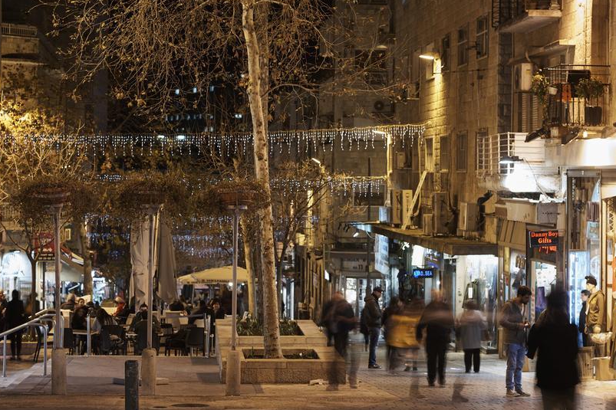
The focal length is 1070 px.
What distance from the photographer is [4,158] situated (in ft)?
129

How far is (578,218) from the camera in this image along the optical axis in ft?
77.2

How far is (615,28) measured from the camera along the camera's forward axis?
21590 millimetres

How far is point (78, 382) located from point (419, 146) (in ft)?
71.4

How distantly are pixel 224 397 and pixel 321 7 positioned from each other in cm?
762

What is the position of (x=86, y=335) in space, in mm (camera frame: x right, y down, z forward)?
(-5087, 2992, 24580)

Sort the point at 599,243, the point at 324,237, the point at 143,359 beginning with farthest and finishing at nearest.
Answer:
the point at 324,237, the point at 599,243, the point at 143,359

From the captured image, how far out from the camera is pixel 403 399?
647 inches

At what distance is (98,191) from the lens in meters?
32.3

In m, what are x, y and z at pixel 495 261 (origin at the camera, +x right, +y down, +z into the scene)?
(5.30, 1.61, 30.44)

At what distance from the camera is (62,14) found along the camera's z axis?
183 ft

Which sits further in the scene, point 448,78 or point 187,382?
point 448,78

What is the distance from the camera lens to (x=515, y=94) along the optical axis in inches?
1119

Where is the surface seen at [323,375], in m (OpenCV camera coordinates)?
(0.27, 3.00, 18.83)

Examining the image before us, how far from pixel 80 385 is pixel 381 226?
2383 cm

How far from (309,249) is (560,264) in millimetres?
30843

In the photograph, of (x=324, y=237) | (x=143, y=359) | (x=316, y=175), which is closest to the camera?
(x=143, y=359)

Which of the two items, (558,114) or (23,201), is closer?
(23,201)

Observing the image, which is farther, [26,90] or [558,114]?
[26,90]

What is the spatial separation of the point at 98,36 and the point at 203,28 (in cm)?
203

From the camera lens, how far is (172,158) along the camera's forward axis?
47776 millimetres

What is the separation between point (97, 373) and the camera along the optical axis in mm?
20080

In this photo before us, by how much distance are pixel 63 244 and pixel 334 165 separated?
48.5ft
